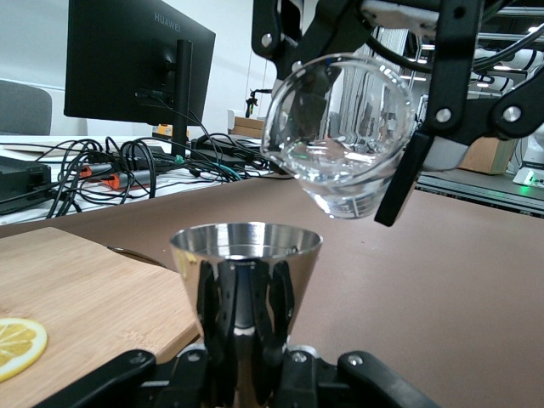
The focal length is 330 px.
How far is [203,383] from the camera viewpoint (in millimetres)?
97

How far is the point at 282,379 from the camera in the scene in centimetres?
9.8

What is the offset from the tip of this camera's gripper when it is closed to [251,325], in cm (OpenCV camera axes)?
(0.3, -2.7, -6.5)

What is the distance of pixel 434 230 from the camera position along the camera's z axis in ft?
2.25

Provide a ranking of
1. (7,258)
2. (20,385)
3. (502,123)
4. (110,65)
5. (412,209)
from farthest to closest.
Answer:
1. (412,209)
2. (110,65)
3. (7,258)
4. (20,385)
5. (502,123)

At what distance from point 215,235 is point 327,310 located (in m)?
0.22

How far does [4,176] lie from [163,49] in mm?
598

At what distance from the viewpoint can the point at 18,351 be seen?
0.20 m

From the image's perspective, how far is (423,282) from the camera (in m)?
0.43

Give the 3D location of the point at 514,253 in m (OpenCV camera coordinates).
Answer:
(0.452, 0.087, 0.615)

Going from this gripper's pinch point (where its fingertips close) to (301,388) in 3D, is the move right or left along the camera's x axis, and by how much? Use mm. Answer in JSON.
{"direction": "right", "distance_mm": 18}

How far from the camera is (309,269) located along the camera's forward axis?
110mm

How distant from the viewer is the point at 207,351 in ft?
0.35

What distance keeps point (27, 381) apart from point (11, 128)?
194.7cm

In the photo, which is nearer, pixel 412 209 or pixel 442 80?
pixel 442 80

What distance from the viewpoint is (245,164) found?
1055 millimetres

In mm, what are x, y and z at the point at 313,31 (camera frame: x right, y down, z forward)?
(22, -104, 192)

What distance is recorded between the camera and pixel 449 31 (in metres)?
0.15

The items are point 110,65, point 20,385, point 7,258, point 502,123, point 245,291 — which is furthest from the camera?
point 110,65

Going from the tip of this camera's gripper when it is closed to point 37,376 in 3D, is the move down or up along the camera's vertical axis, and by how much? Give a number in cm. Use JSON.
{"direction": "down", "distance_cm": 3.4}

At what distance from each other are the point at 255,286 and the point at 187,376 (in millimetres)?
35

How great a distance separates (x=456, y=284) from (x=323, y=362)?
1.307 ft

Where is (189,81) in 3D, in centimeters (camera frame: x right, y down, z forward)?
(-23.7, -34.8, 90.2)

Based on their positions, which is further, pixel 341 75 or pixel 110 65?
pixel 110 65

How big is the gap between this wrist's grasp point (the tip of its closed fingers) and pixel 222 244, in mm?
51

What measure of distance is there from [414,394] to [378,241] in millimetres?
487

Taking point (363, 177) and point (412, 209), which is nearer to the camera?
point (363, 177)
